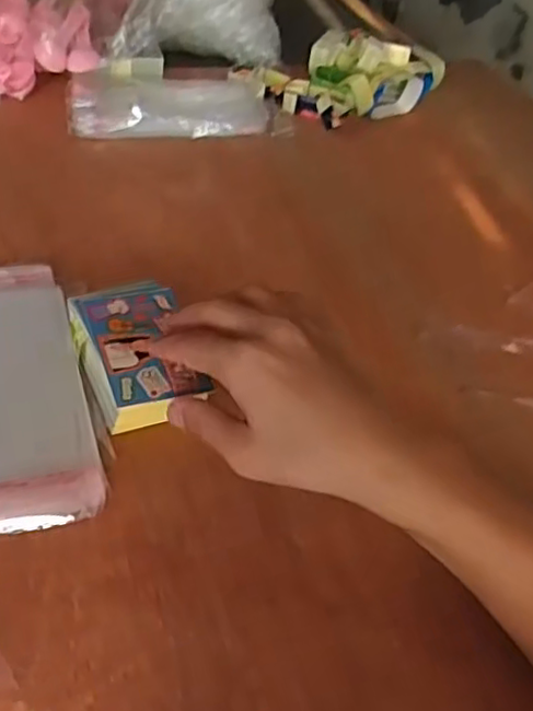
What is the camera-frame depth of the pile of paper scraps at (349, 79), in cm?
84.0
